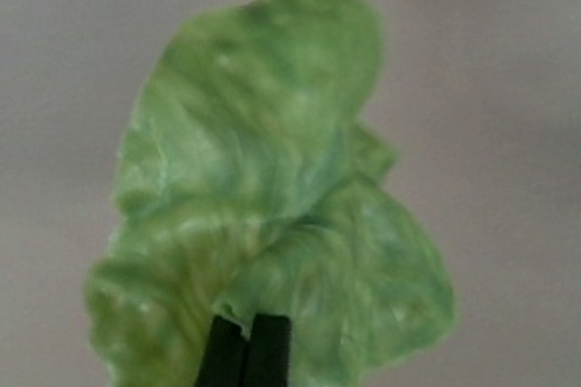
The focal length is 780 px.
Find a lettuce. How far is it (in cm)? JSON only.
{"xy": [261, 179], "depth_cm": 16.6}
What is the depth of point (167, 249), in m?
0.159
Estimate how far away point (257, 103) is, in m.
0.170
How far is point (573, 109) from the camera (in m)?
0.335
